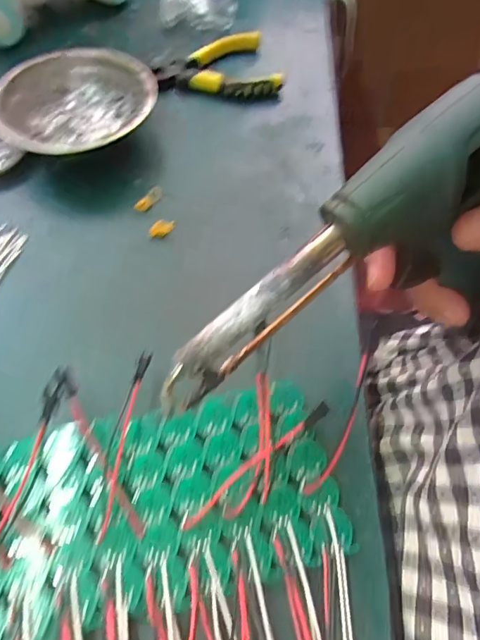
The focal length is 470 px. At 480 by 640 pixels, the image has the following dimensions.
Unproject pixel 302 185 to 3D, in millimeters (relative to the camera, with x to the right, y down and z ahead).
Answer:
(51, -110, 378)

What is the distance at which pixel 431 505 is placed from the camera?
24.5cm

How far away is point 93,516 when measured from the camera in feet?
0.82

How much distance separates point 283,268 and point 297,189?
0.21 m

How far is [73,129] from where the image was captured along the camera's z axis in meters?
0.37

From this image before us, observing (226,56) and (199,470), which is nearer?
(199,470)

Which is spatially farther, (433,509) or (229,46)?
(229,46)

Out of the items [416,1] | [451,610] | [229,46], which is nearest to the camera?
[451,610]

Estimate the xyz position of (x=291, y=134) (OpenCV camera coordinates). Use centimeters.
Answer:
(4.4, -15.9, 39.4)

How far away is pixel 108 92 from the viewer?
1.304 ft

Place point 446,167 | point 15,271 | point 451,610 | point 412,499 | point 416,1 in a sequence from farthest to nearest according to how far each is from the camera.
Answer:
1. point 416,1
2. point 15,271
3. point 412,499
4. point 451,610
5. point 446,167

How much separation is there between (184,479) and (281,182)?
0.791 ft

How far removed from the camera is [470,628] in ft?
0.72

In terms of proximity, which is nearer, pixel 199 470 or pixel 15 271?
pixel 199 470

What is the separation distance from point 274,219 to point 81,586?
0.27 metres

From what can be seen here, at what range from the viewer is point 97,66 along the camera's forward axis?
383mm

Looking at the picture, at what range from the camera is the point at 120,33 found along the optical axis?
45.0cm

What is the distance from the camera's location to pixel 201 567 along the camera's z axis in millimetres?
241

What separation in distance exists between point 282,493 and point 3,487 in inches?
5.92

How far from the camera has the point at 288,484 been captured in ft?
0.86

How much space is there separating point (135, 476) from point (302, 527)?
3.70 inches

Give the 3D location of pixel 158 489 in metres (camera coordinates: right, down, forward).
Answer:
(-0.044, 0.092, 0.258)

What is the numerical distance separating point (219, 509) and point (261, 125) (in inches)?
12.23
